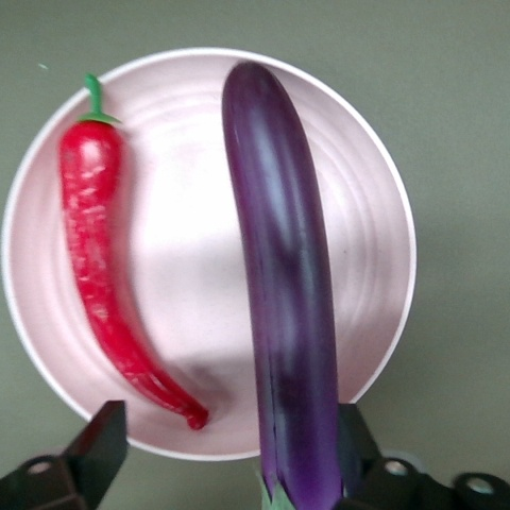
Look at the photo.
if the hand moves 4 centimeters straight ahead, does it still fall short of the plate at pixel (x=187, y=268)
Yes
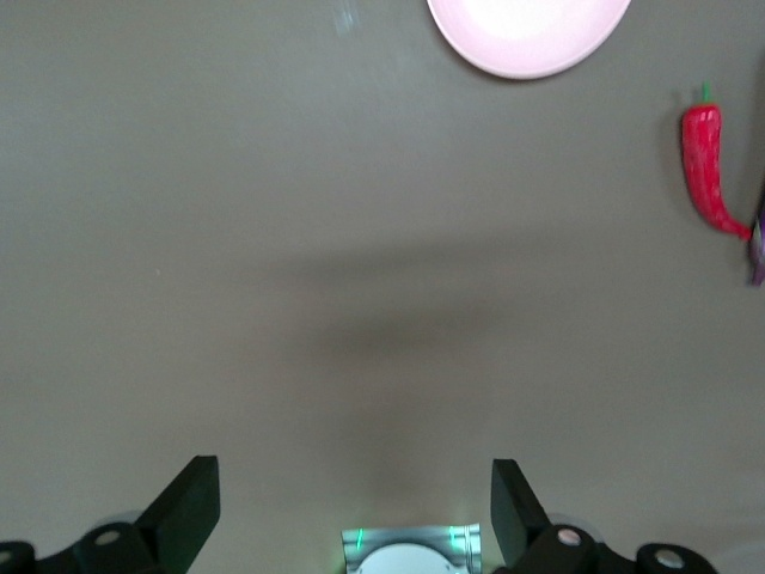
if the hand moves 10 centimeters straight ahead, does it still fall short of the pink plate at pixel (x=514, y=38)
Yes
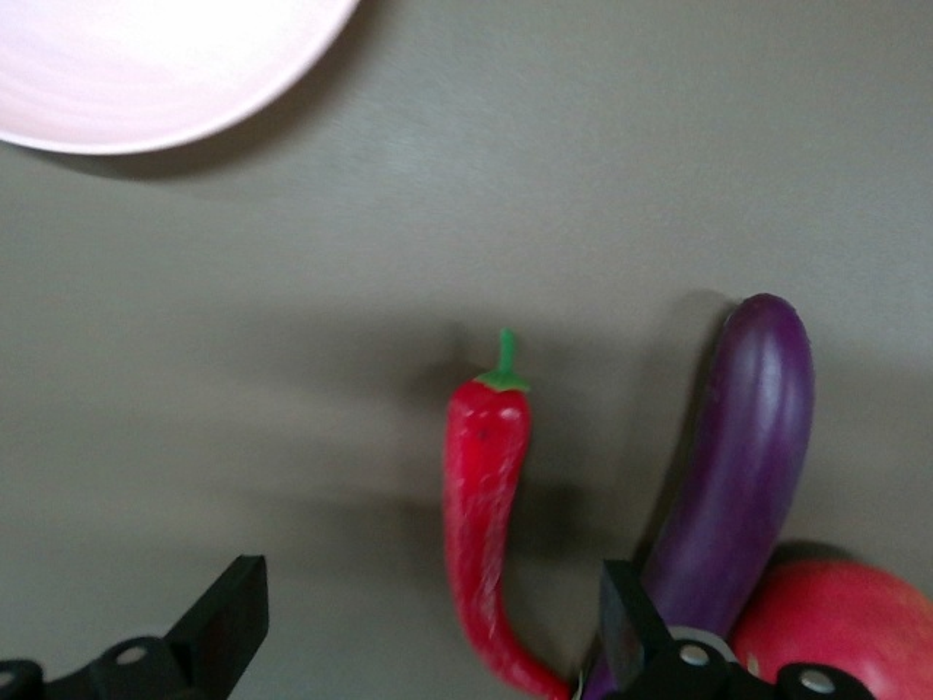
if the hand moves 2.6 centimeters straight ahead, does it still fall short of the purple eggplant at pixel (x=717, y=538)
Yes
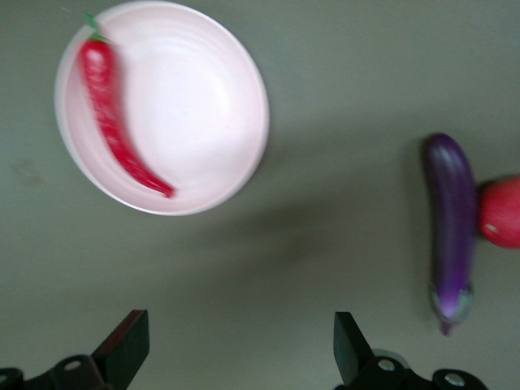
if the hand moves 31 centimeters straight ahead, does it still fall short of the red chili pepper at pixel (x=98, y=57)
No
